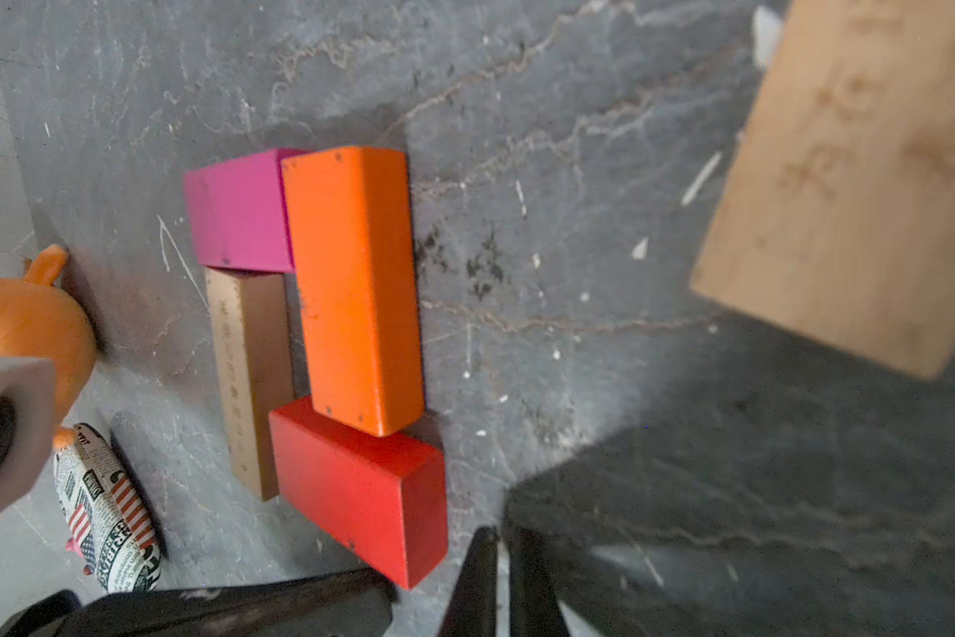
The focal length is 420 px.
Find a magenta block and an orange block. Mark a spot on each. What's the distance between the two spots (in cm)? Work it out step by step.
Magenta block: at (237, 214), depth ≈ 11.7 cm
Orange block: at (352, 284), depth ≈ 9.3 cm
Gap in the image plane ≈ 4.5 cm
Depth gap = 11.7 - 9.3 = 2.4 cm
Total distance = √(gap in the image plane² + depth gap²) = √(4.5² + 2.4²) = 5.1 cm
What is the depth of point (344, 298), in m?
0.095
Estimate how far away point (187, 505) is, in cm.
25.6
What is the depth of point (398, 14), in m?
0.090
